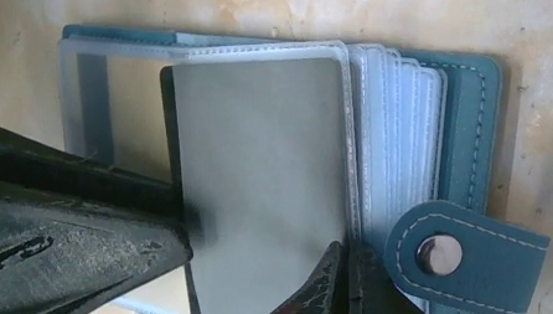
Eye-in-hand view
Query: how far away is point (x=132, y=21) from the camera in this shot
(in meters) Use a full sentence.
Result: Along the camera's viewing axis, point (x=132, y=21) is 0.198 meters out.
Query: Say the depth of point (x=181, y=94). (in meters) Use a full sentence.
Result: In this image, the depth of point (x=181, y=94) is roughly 0.164 meters.
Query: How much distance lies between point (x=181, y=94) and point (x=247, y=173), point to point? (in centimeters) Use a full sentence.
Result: Point (x=181, y=94) and point (x=247, y=173) sit about 3.0 centimeters from each other.
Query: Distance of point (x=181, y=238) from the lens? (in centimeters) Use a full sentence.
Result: The camera is separated from point (x=181, y=238) by 15.7 centimeters.
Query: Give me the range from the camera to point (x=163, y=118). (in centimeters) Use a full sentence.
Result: Point (x=163, y=118) has a depth from the camera of 18.7 centimeters.
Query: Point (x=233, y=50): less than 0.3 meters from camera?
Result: yep
